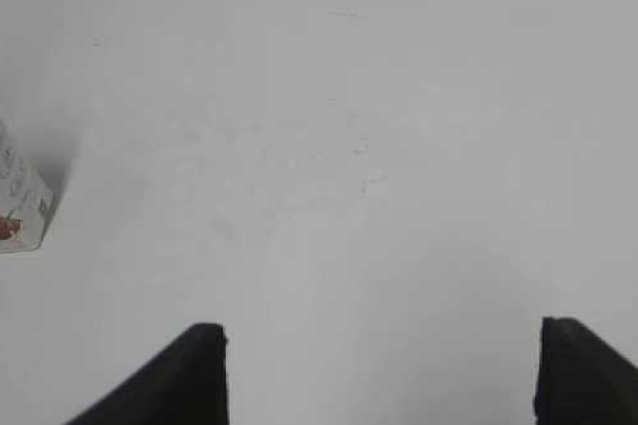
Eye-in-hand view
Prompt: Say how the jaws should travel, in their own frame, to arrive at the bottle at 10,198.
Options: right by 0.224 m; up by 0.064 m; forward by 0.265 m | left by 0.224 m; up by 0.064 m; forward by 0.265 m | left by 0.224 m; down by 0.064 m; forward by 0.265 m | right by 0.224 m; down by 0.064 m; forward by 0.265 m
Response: left by 0.224 m; down by 0.064 m; forward by 0.265 m

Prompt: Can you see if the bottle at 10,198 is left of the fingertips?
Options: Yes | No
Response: Yes

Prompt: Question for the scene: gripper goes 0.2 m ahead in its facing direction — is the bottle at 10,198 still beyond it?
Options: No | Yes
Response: Yes

